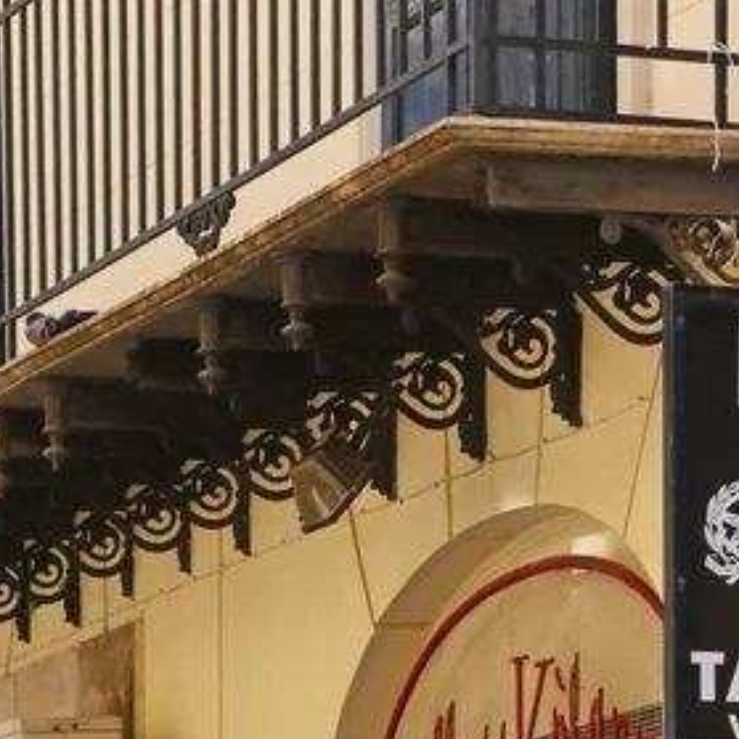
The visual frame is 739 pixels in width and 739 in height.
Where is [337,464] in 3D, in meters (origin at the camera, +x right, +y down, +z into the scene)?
(-0.08, 0.24, 10.27)

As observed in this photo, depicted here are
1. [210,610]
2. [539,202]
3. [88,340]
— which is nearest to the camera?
[539,202]

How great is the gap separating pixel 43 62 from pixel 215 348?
1801 millimetres

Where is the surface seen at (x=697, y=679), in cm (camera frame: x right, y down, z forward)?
(55, 52, 687)

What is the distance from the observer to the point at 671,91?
29.8ft

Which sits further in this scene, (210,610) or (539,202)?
(210,610)

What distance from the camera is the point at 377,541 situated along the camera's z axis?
10449 millimetres

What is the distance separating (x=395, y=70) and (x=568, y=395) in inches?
41.4

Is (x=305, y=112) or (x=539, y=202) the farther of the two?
(x=305, y=112)

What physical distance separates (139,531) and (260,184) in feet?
4.53

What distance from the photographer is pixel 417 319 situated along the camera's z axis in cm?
924

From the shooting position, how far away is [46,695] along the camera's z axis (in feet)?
42.0

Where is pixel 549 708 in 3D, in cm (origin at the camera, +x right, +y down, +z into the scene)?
(44, 82, 989)

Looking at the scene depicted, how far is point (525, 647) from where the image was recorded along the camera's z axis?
10045 millimetres

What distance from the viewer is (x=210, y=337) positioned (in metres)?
9.39

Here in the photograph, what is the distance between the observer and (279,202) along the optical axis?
11.0 meters

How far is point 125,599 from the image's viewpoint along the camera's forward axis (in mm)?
12208

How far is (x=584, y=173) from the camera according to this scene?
8312 mm

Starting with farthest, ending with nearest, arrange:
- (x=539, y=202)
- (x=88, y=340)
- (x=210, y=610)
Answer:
(x=210, y=610)
(x=88, y=340)
(x=539, y=202)

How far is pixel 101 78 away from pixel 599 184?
2439 millimetres

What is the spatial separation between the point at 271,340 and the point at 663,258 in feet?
4.10

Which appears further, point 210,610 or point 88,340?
point 210,610

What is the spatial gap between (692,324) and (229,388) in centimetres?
295
